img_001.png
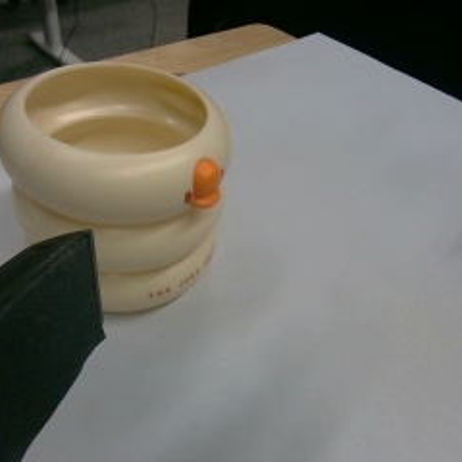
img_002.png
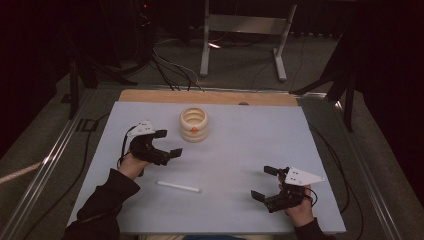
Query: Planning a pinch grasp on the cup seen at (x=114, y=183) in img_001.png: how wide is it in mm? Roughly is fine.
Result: 104 mm
